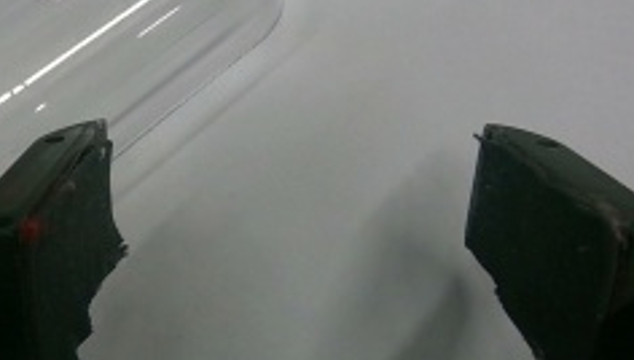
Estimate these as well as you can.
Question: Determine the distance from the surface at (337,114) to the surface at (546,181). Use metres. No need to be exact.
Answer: 0.06 metres

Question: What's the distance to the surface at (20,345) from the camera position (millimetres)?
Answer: 66 millimetres

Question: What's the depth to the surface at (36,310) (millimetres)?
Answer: 65 millimetres

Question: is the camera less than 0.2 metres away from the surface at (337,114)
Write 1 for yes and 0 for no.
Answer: 1

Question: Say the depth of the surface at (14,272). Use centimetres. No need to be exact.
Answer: 6 centimetres

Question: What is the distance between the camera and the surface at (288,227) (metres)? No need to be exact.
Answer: 0.12 metres

